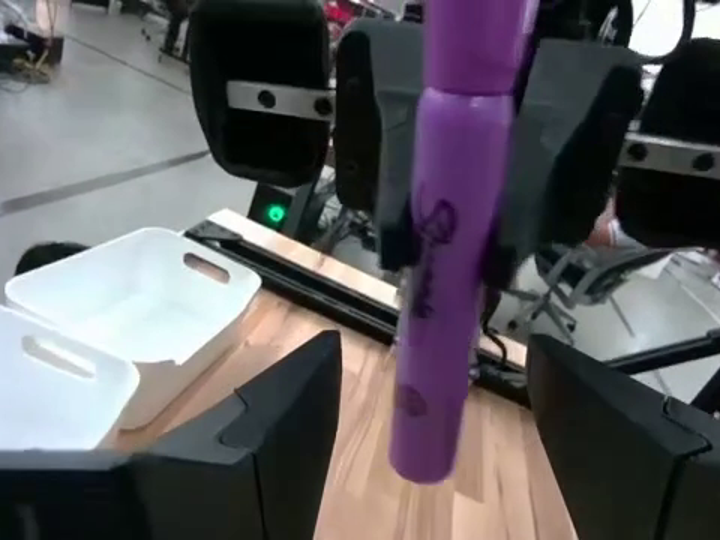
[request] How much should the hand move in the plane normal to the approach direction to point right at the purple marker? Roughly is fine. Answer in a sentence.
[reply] Jog 0 centimetres right and 7 centimetres up.
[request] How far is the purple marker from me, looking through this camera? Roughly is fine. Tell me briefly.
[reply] Around 8 centimetres.
